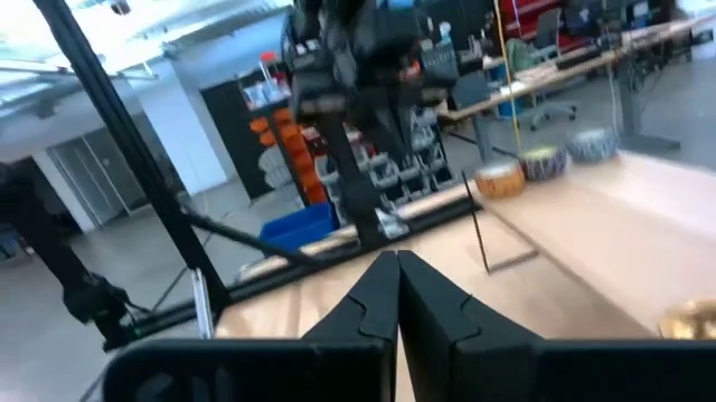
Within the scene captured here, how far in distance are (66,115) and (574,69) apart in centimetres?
568.3

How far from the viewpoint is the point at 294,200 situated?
9.568 ft

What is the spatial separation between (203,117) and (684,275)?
5320mm

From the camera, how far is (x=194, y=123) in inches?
192.54

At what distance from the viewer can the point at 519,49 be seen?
3.600 metres

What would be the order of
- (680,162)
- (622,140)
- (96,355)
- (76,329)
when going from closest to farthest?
1. (680,162)
2. (96,355)
3. (622,140)
4. (76,329)

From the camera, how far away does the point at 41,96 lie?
4.524 meters

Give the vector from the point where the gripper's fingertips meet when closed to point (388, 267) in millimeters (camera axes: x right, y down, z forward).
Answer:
(-3, -3, -19)

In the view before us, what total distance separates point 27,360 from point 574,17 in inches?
223.41

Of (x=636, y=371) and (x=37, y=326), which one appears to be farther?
(x=37, y=326)

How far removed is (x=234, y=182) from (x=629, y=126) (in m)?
4.487

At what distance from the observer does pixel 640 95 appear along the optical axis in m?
2.691

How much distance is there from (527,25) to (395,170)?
3405 millimetres

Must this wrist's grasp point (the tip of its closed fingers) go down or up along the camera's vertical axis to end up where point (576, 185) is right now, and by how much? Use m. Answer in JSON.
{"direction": "up", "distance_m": 0.040}

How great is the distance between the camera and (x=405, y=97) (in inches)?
14.18

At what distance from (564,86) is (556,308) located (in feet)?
18.657

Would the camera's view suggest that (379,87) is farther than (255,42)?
No

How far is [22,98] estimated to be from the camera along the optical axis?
4.451 meters

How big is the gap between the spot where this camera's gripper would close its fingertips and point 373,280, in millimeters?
29

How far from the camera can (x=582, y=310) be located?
452 mm

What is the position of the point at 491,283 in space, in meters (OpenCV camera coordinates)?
(0.206, 0.124, 0.562)

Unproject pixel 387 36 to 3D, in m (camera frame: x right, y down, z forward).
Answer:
(0.025, -0.149, 0.321)

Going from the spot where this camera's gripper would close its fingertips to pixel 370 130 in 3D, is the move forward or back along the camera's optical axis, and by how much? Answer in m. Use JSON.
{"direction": "forward", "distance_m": 0.260}

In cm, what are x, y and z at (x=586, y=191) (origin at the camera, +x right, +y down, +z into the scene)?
(26.7, -1.4, 42.2)

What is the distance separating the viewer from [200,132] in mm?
4930

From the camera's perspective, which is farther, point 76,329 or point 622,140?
point 76,329

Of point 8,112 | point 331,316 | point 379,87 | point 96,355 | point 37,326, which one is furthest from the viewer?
point 8,112
